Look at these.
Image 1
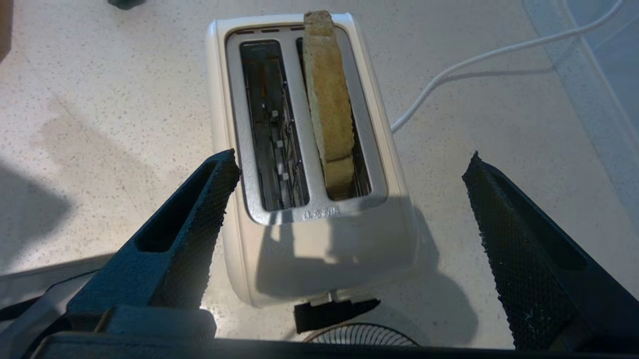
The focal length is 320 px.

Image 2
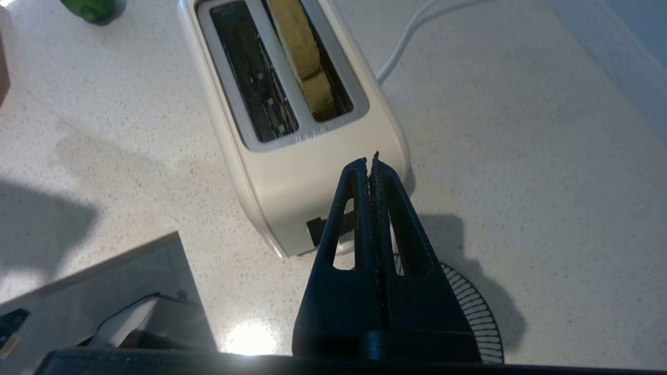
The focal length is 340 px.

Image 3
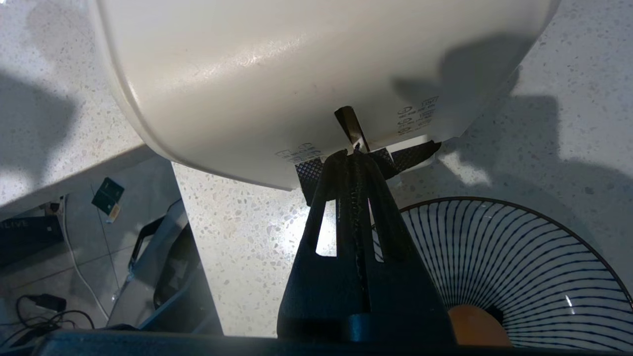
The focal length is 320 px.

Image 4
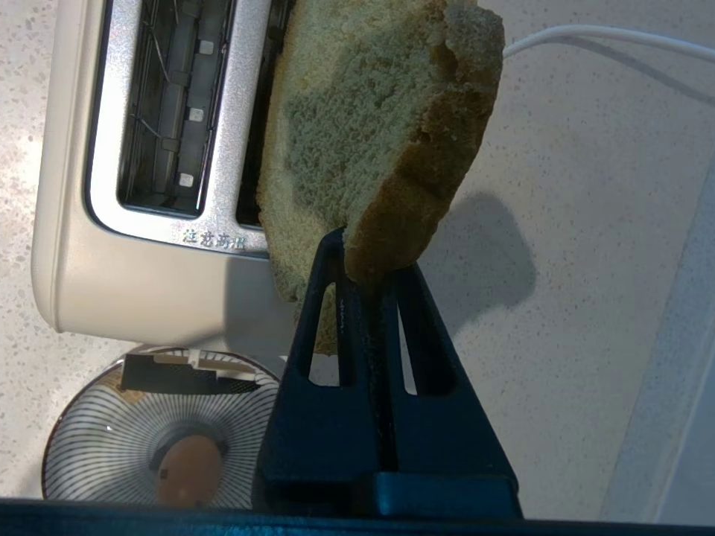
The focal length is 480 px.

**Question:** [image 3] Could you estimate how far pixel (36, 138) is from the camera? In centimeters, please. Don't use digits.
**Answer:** twenty-nine centimetres

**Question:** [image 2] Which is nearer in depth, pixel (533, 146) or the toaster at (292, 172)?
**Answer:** the toaster at (292, 172)

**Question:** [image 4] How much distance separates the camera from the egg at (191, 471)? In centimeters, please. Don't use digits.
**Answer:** thirty-two centimetres

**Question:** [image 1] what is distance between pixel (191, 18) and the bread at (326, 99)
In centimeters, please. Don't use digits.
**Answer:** thirty-six centimetres

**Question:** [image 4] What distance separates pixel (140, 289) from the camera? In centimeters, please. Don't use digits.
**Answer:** seventeen centimetres

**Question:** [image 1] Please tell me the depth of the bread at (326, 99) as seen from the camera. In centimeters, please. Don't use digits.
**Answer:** sixteen centimetres

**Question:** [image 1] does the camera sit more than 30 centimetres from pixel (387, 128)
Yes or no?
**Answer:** no

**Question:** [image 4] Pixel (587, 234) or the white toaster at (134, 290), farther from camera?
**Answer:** pixel (587, 234)

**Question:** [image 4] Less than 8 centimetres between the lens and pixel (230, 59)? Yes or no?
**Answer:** no

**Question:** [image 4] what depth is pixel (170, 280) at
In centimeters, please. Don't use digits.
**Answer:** seventeen centimetres

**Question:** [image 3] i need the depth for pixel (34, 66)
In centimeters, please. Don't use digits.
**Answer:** twenty-nine centimetres

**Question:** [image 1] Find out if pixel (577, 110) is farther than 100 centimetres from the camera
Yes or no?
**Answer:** no

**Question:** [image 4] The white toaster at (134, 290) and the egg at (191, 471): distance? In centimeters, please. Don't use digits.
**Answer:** twenty-one centimetres

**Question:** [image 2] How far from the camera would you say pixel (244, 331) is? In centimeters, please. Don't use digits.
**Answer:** thirty-four centimetres

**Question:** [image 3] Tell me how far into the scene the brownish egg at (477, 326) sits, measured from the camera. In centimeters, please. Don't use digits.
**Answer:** nineteen centimetres

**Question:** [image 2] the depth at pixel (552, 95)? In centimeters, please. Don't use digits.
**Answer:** forty-five centimetres

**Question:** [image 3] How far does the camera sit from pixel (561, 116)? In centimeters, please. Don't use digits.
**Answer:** twenty-one centimetres

